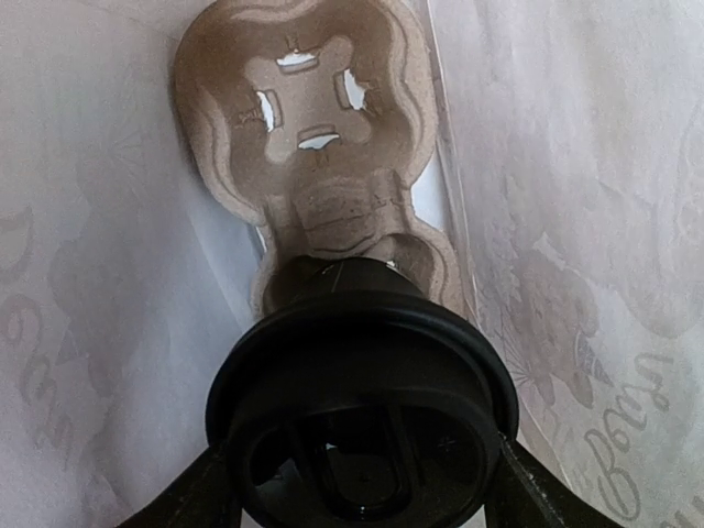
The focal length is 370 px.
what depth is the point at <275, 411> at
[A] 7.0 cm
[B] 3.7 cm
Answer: A
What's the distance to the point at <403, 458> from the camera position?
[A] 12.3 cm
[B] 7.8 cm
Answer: B
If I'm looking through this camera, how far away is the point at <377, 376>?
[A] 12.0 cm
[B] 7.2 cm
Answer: B
